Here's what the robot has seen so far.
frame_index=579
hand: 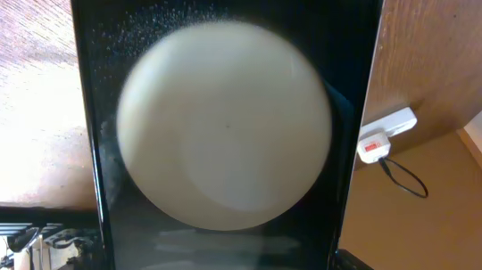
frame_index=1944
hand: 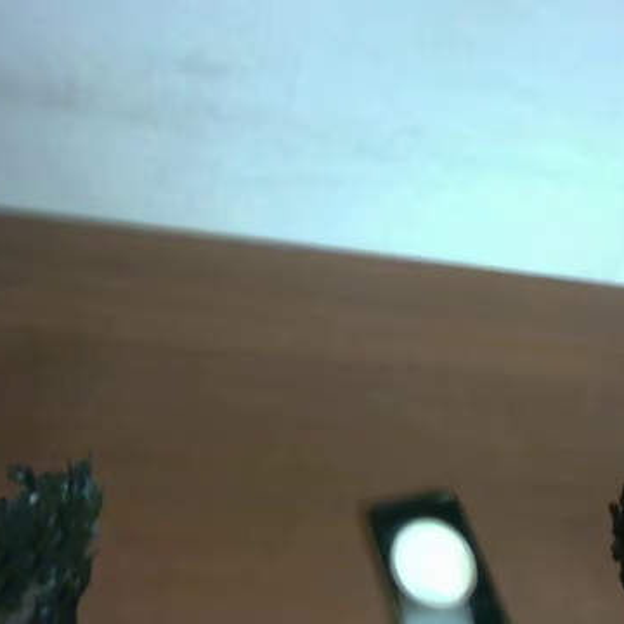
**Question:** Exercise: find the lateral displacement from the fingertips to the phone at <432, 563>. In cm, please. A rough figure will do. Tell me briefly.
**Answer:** Probably 4 cm right.

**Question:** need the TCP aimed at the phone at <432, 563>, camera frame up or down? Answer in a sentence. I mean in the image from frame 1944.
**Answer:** Go down to aim at the phone at <432, 563>.

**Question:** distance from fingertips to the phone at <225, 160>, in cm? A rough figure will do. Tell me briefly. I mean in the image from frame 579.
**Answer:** 4 cm away.

